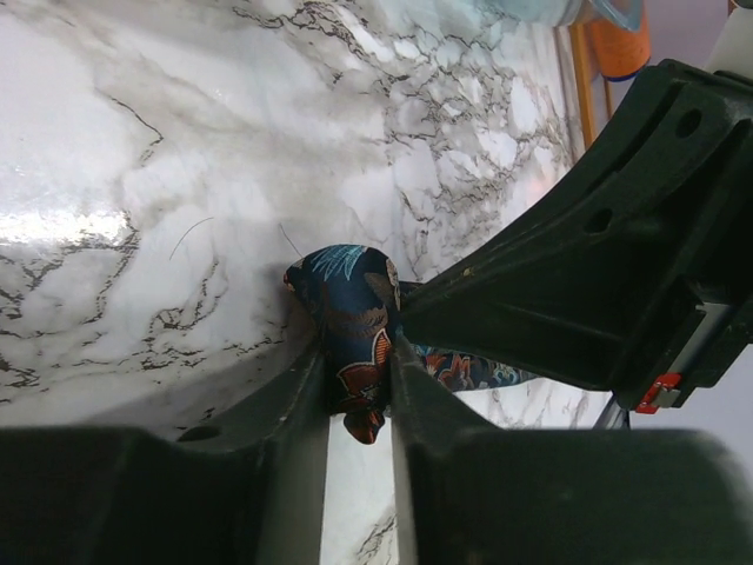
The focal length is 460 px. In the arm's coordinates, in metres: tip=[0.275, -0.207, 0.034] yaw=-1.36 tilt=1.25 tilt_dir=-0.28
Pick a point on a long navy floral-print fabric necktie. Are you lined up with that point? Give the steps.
Long navy floral-print fabric necktie: pixel (348, 287)
Going straight down, the gripper lands at: (309, 345)
Gap right in the image ≈ -0.024 m (measured in the arm's xy plane; from this camera angle, the point appears right of the landing spot)
Gap up in the image ≈ 0.015 m
Image right, in the arm's axes = (cos(yaw), sin(yaw)) = (cos(-1.36), sin(-1.36)) = (0.209, -0.978)
Image up, in the arm's axes = (-sin(yaw), cos(yaw)) = (0.978, 0.209)
Move = gap right × image right + gap up × image up = -0.024 × (0.209, -0.978) + 0.015 × (0.978, 0.209) = (0.010, 0.027) m
New position = tip + move = (0.275, -0.207) + (0.010, 0.027) = (0.285, -0.180) m
Distance to move = √(0.010² + 0.027²) = 0.029 m
Lined up (within 0.02 m)? 0.029 ≥ 0.02, so no
